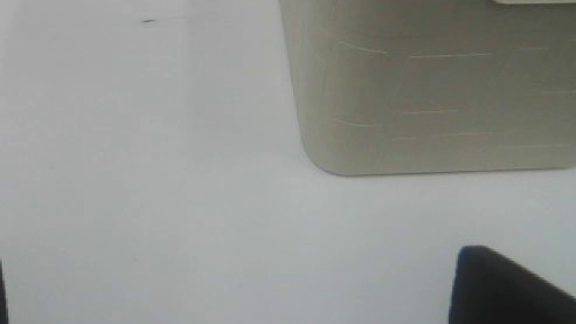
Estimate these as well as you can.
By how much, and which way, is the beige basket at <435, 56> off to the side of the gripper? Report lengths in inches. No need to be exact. It's 5 in right.
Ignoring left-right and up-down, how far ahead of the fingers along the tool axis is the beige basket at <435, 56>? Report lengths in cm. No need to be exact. 21 cm or so.
